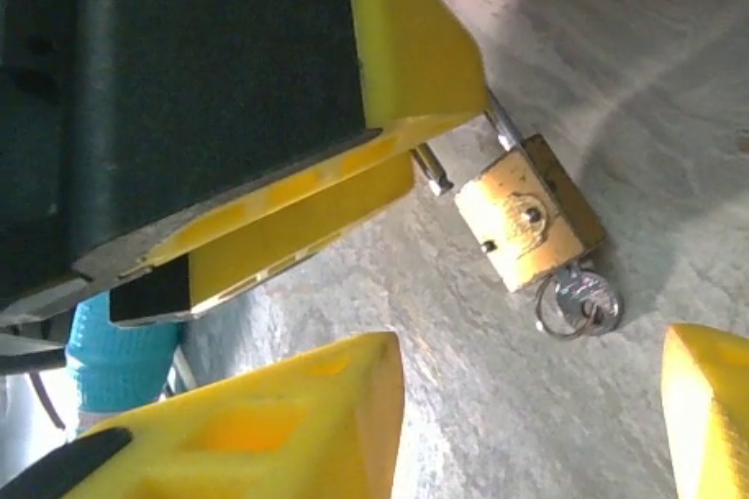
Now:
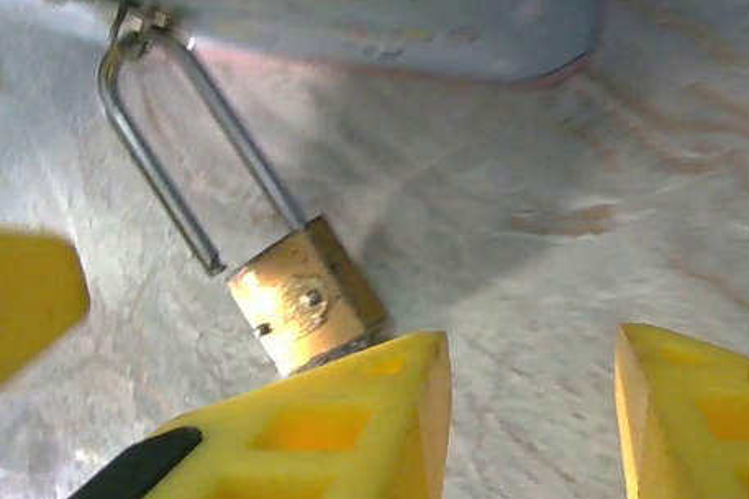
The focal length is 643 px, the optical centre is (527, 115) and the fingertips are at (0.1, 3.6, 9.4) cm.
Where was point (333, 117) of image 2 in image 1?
[550, 40]
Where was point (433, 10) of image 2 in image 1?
out of view
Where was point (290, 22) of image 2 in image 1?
out of view
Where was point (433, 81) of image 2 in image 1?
out of view
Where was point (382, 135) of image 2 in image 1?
[600, 55]
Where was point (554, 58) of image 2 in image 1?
out of view
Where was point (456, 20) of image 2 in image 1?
out of view
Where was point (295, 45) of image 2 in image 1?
out of view
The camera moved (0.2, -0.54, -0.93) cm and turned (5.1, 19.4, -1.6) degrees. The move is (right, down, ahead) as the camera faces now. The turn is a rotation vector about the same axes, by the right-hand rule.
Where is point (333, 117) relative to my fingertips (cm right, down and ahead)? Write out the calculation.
In image 1: (550, 40)
Lens distortion: small
Corrected for the turn = (550, 40) rotated by (-5.1, -19.4, 1.6) degrees = (328, 94)
Shift in y = 94 - 117 = -23 px
Pixels from centre = 94 - 115 = -21 px
Depth = (focal length × move down - pixels from centre × move ahead) / shift = (643 × (-0.54) - (-21) × (-0.93)) / (-23) = (-347.22 - 19.53) / (-23) = -366.75 / (-23) = 15.9 cm
Right of the camera = (x - centre x) × depth / focal length = (333 - 527) × 15.9 / 643 = -4.8 cm
Down from the camera = (y - centre y) × depth / focal length = (117 - 115) × 15.9 / 643 = 0.0 cm
Offset = (right, down, depth) - fingertips = (-4.8, 0.0, 15.9) - (0.1, 3.6, 9.4) = (-4.9, -3.6, 6.5) cm
Between the fingers? no
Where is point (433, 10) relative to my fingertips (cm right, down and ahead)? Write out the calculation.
In image 1: out of view, so can't triangulate
Depth ≈ 9.7 cm
Right of the camera = (x - centre x) × depth / focal length = (433 - 527) × 9.7 / 643 = -1.4 cm
Down from the camera = (y - centre y) × depth / focal length = (10 - 115) × 9.7 / 643 = -1.6 cm
Offset = (right, down, depth) - fingertips = (-1.4, -1.6, 9.7) - (0.1, 3.6, 9.4) = (-1.5, -5.2, 0.3) cm
Between the fingers? no
